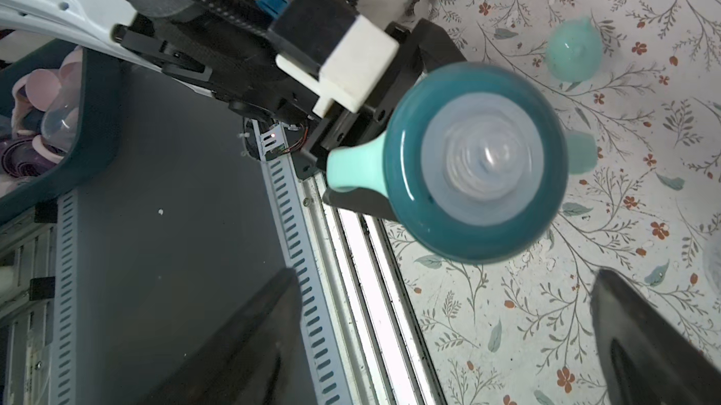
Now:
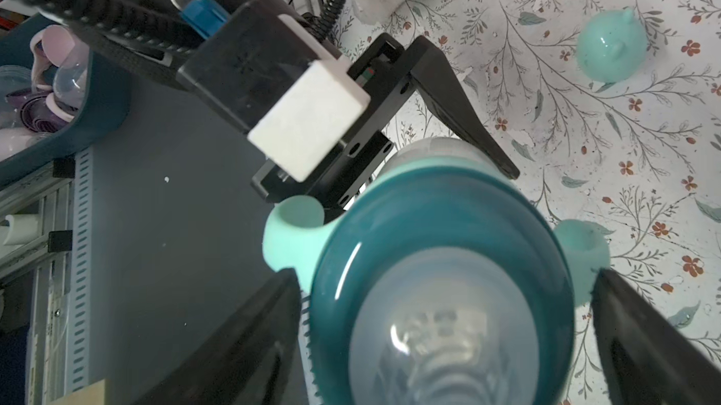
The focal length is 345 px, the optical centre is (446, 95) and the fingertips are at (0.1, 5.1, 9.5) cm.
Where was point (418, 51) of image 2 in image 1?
[422, 30]
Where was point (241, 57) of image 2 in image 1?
[309, 17]
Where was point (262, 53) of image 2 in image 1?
[324, 13]
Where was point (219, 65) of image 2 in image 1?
[295, 23]
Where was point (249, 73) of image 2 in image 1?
[317, 26]
